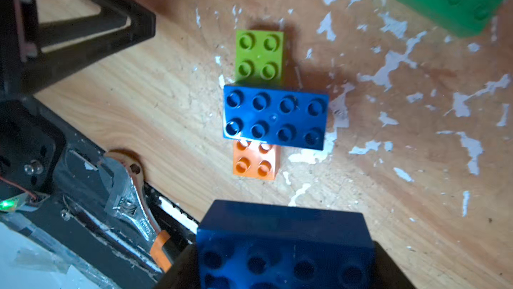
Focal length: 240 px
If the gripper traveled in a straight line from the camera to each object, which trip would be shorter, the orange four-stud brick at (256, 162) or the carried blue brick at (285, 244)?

The carried blue brick.

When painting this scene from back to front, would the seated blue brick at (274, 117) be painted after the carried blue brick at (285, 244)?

No.

